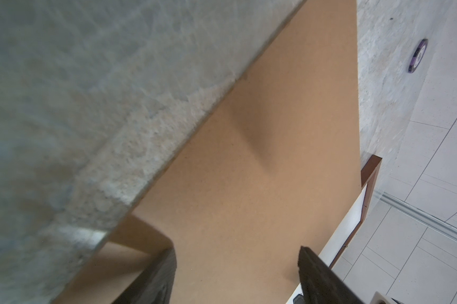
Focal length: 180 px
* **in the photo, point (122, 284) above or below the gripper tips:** below
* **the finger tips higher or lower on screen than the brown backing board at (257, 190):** lower
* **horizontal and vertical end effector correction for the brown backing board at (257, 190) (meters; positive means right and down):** +0.014, -0.011
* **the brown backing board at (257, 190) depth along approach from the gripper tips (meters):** 0.036
